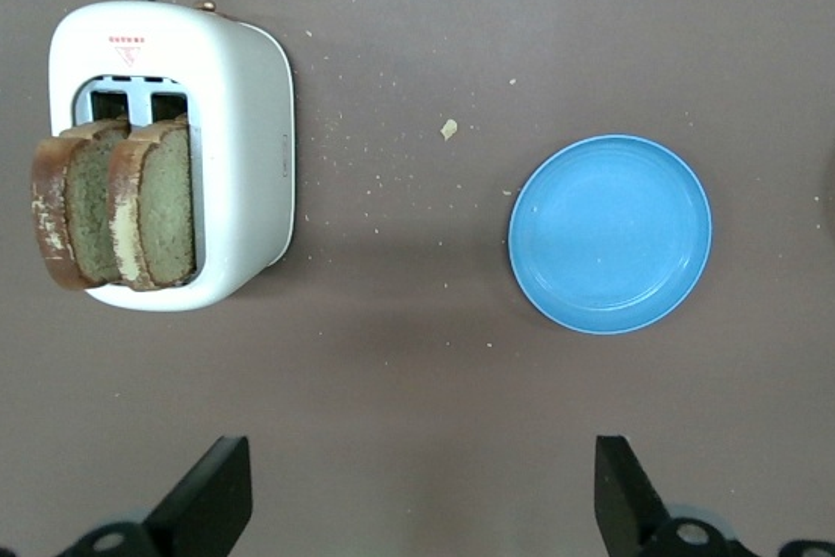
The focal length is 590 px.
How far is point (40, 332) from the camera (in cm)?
60.1
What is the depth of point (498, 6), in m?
0.542
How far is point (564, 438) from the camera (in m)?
0.636
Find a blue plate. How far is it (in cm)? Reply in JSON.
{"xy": [610, 239], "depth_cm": 58.6}
